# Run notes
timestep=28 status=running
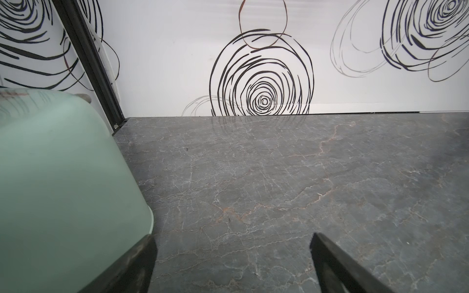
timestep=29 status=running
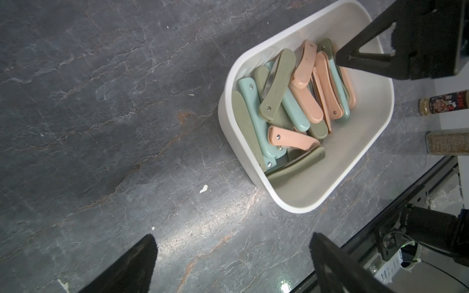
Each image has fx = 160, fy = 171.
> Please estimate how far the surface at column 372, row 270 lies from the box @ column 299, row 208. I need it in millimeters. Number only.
286
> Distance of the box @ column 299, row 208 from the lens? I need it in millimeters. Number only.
165
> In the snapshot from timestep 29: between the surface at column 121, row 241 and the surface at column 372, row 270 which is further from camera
surface at column 372, row 270
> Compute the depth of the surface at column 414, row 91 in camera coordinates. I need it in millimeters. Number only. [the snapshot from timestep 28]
520
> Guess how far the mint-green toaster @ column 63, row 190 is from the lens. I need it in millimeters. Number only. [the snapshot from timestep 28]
109
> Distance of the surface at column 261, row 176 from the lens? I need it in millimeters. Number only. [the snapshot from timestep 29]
150
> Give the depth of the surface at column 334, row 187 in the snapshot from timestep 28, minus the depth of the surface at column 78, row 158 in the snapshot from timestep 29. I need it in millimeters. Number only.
120
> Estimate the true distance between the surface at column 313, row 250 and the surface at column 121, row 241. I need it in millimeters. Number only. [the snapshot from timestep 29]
175
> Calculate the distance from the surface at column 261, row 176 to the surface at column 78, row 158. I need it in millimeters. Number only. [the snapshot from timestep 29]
170
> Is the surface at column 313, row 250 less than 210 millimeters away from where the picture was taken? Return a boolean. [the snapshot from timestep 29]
True
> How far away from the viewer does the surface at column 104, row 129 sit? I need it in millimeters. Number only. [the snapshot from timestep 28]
137
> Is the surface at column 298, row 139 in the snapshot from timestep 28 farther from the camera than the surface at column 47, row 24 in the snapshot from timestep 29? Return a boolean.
True
